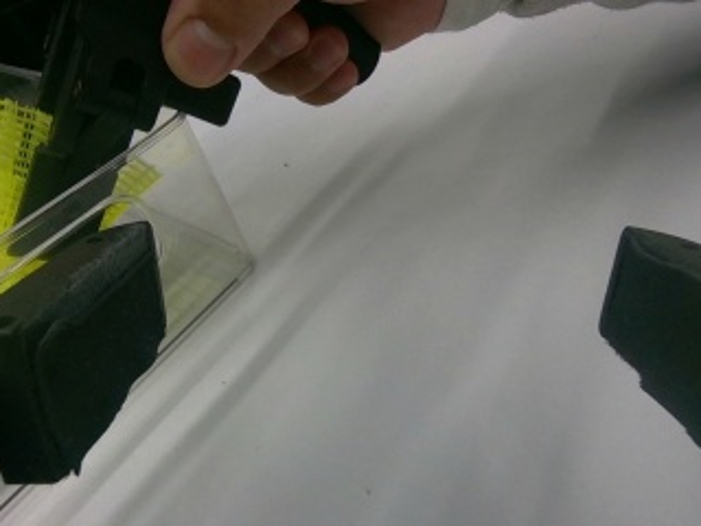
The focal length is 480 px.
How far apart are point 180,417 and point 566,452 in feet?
0.418

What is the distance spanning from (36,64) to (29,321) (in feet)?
6.199

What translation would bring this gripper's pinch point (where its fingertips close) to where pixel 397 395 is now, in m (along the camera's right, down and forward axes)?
(0.006, 0.042, 0.047)

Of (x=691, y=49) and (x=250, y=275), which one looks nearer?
(x=250, y=275)

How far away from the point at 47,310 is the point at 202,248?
0.418 feet

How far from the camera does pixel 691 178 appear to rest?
0.199 m

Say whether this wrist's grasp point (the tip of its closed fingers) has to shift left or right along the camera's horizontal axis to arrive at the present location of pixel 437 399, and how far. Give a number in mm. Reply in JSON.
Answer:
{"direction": "right", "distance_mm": 19}

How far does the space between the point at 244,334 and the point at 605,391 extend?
130mm

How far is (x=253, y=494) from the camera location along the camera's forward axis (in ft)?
0.476

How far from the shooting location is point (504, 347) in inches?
6.39

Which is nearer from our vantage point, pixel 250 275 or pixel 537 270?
pixel 537 270

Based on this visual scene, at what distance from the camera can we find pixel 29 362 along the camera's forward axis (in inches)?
2.36

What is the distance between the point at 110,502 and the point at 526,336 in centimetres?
14.9

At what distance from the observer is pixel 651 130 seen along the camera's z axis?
226 millimetres

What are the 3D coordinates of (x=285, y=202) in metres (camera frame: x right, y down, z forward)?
(-0.034, -0.031, 0.248)

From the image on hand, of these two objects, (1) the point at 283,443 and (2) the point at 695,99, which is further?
(2) the point at 695,99

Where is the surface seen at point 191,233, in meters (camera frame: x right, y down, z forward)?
(-0.061, -0.011, 0.181)

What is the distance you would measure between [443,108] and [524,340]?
166 millimetres

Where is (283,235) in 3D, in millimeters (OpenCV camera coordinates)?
(-32, -13, 229)

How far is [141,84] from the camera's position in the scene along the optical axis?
5.17 inches

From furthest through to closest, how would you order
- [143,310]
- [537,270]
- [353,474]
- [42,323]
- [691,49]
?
[691,49] → [537,270] → [353,474] → [143,310] → [42,323]

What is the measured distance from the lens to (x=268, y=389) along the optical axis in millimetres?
171

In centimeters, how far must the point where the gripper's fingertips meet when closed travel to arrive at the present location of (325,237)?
11.3

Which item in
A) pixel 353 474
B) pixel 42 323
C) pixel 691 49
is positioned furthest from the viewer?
pixel 691 49

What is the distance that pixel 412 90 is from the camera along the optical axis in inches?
11.89

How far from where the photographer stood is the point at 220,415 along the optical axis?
6.59 inches

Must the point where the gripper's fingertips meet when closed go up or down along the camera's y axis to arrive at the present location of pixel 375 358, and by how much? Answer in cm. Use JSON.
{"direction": "down", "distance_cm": 3.2}
